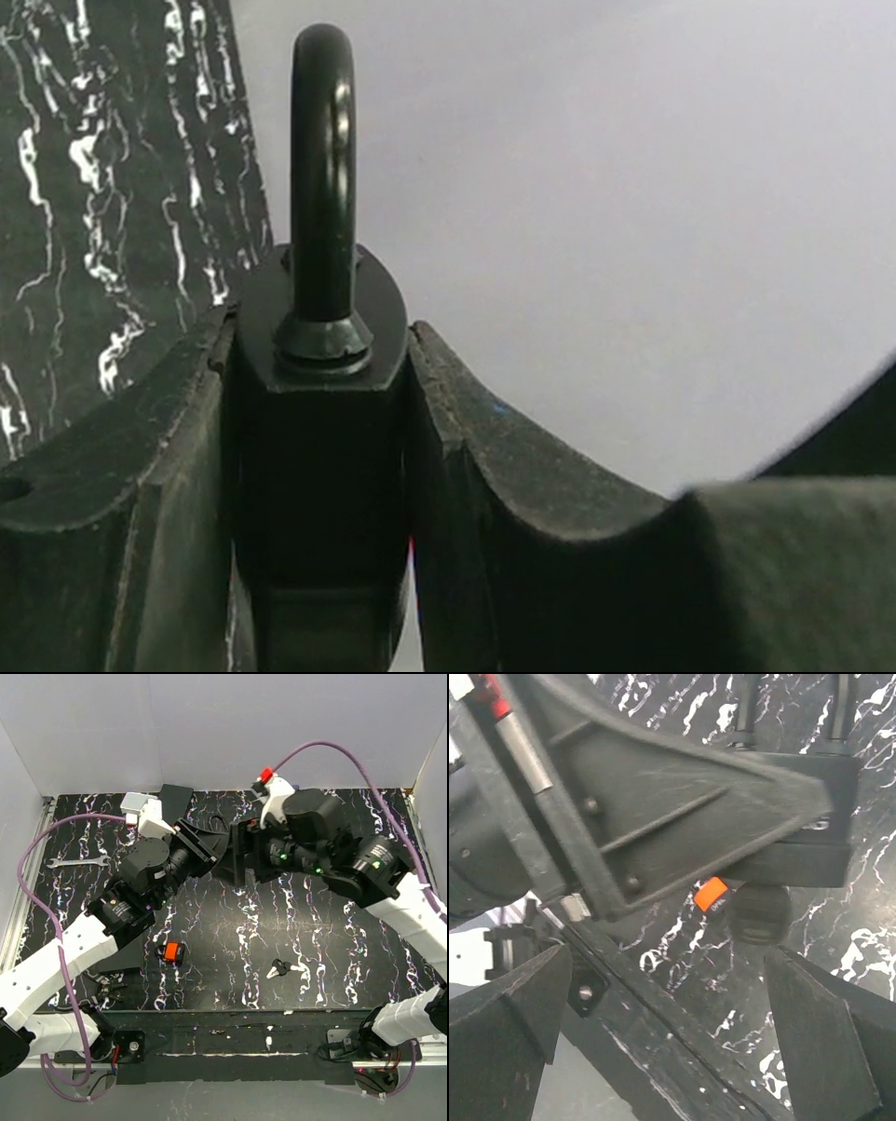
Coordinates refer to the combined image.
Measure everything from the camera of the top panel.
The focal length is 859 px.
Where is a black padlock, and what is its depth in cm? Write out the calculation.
Location: (315, 495)
Opposite edges: (232, 355), (406, 353)
Span in pixels = √((406 − 232)² + (355 − 353)²) = 174 px
Real span ≈ 2.3 cm
Depth = focal length × real span ÷ span in pixels = 859 × 2.3 ÷ 174 = 11.4 cm
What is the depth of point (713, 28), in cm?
67.1
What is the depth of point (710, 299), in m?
0.66
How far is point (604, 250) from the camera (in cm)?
70.0
